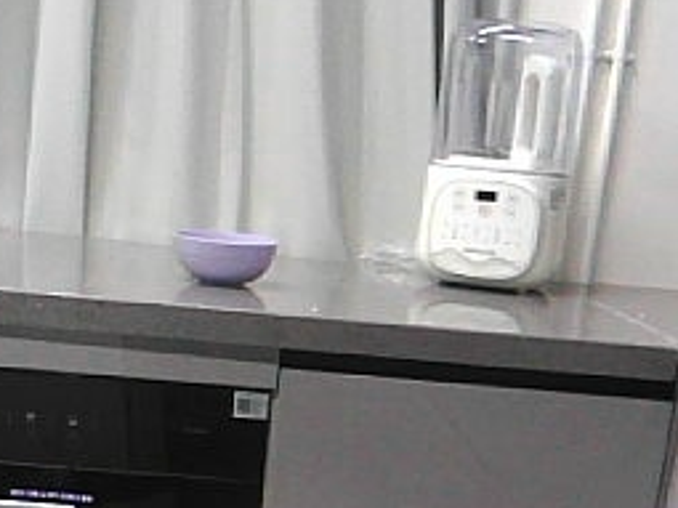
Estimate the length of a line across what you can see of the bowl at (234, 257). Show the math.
Physical size ≈ 11.4 cm
Endpoints: (179, 257), (272, 257)
Apparent size = 272 - 179 = 93 px
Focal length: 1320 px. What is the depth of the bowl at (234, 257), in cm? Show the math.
Distance = focal length × physical size / apparent size = 1320 × 11.4 / 93 = 161.8 cm
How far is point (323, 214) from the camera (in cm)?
206.6
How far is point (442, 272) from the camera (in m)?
1.86
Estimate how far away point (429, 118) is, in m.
2.04
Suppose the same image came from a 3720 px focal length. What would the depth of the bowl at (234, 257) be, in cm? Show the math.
Distance = focal length × physical size / apparent size = 3720 × 11.4 / 93 = 456.0 cm
